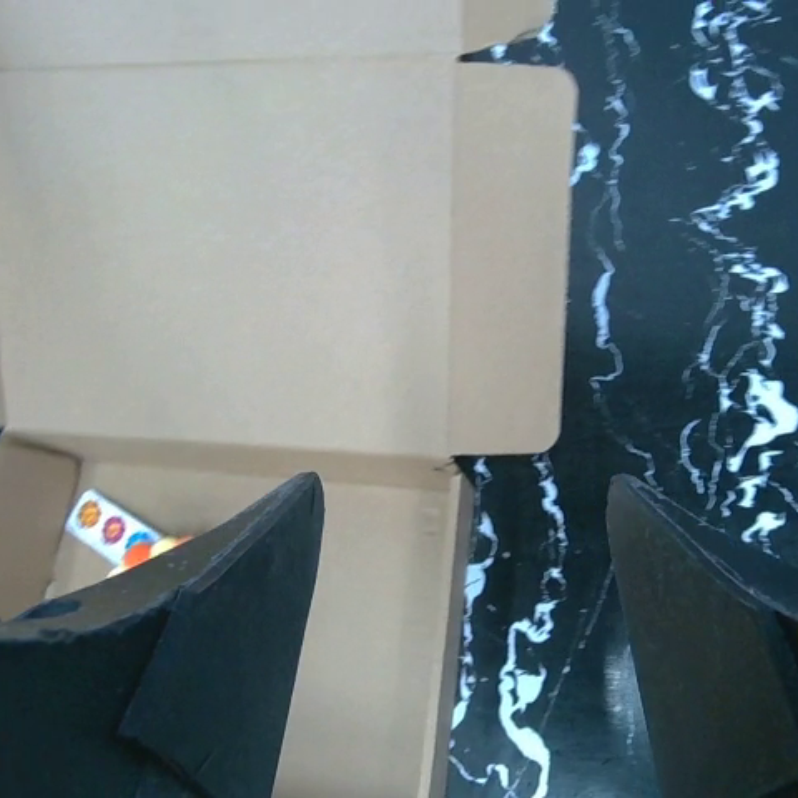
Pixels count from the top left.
How far are the pincers' tips from the box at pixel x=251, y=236?
Distance from the fingertips to the box: 21.2 cm.
